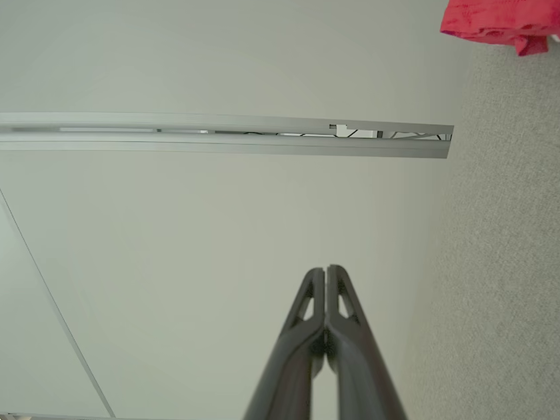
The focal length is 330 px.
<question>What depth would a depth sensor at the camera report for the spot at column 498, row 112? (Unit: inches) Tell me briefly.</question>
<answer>I'd say 10.1 inches.</answer>
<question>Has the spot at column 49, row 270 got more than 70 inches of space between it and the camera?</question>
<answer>nope</answer>
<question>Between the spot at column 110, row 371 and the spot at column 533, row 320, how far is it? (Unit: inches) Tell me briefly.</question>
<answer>They're about 45.3 inches apart.</answer>
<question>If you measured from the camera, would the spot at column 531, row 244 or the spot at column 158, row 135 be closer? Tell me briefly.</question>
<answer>That's the spot at column 531, row 244.</answer>
